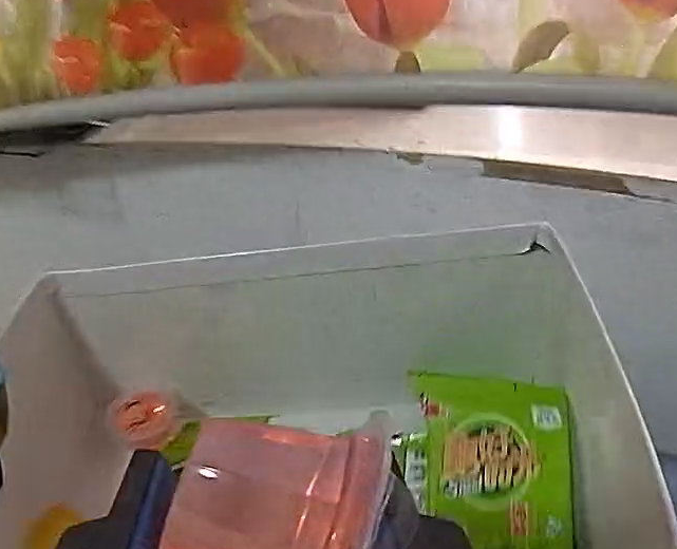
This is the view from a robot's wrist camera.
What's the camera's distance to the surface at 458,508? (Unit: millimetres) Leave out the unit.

269

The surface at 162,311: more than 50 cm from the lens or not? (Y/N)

N.

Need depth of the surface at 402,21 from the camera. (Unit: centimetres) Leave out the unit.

34

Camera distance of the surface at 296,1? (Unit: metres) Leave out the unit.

0.35

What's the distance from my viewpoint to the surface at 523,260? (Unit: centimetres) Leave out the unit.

33

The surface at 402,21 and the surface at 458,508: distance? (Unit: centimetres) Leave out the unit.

25

